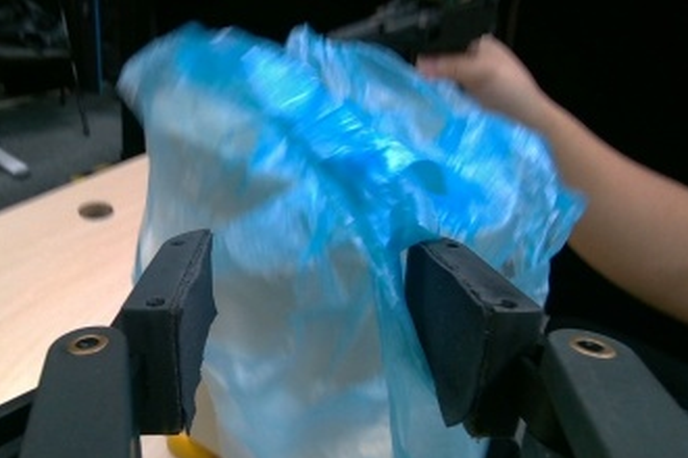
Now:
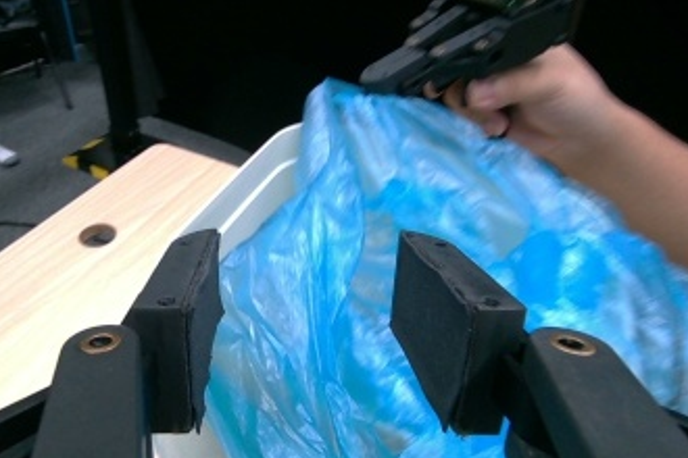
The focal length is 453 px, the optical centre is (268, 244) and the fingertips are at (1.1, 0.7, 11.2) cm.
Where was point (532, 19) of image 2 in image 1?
[465, 11]
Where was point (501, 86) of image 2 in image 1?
[442, 66]
